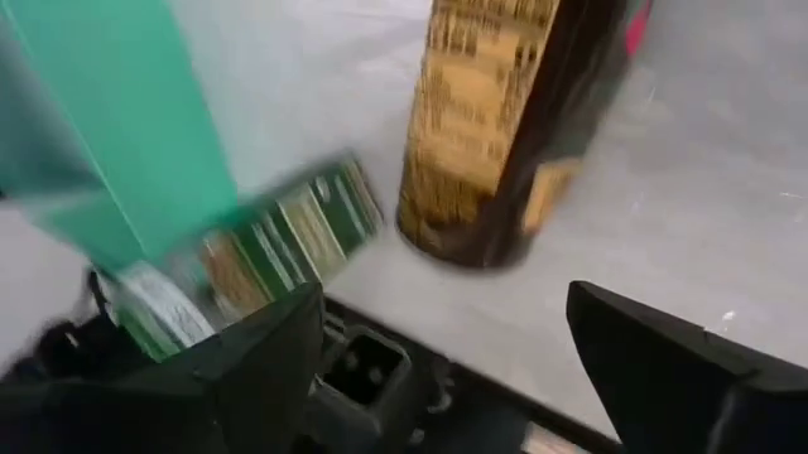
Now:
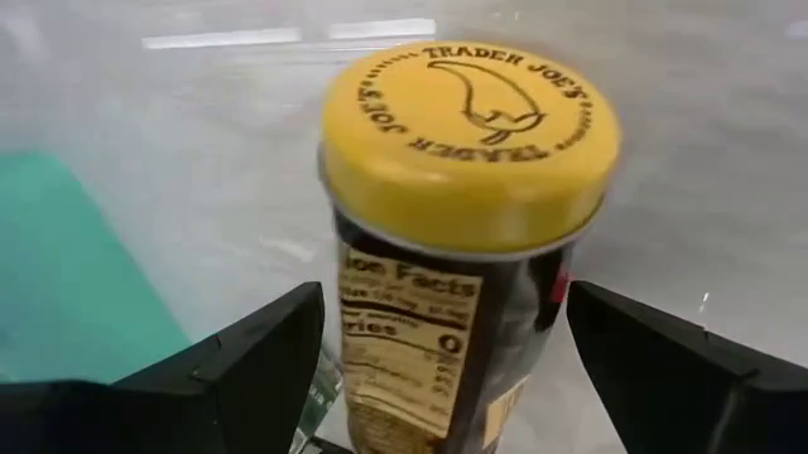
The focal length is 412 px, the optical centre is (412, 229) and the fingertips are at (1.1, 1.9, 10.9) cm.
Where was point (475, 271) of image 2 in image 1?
out of view
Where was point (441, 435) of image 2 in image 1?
[490, 190]
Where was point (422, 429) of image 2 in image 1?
[473, 184]
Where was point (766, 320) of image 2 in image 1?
out of view
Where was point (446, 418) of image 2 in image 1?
[499, 165]
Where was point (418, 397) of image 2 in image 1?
[477, 139]
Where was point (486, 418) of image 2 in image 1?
[533, 183]
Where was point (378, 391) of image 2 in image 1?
[440, 137]
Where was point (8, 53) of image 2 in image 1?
out of view
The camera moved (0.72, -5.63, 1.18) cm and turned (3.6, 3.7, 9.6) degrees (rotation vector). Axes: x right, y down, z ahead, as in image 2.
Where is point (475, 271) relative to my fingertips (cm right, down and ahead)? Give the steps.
In image 1: out of view, so can't triangulate
Depth ≈ 6.7 cm
Right of the camera = (x - centre x) × depth / focal length = (475 - 412) × 6.7 / 412 = 1.0 cm
Down from the camera = (y - centre y) × depth / focal length = (271 - 229) × 6.7 / 412 = 0.7 cm
From the fingertips = (right, down, depth) - fingertips = (1.0, 0.7, 6.7) - (1.1, 1.9, 10.9) = (-0.1, -1.2, -4.2) cm
If I closed now, would that point be between the fingertips? no
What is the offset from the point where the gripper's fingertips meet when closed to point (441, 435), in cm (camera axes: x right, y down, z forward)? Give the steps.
In image 1: (490, 190)
Lens distortion: small
Corrected for the turn = (490, 190) rotated by (-3.6, -3.7, -9.6) degrees = (457, 206)
Disparity in y = 206 - 435 = -229 px
Pixels from centre = 206 - 229 = -23 px
Depth = (focal length × move down - pixels from centre × move ahead) / disparity = (412 × (-5.63) - (-23) × 1.18) / (-229) = (-2319.56 - (-27.14)) / (-229) = -2292.42 / (-229) = 10.0 cm
Right of the camera = (x - centre x) × depth / focal length = (441 - 412) × 10.0 / 412 = 0.7 cm
Down from the camera = (y - centre y) × depth / focal length = (435 - 229) × 10.0 / 412 = 5.0 cm
From the fingertips = (right, down, depth) - fingertips = (0.7, 5.0, 10.0) - (1.1, 1.9, 10.9) = (-0.4, 3.1, -0.9) cm
If I closed now, would that point be between the fingertips? no
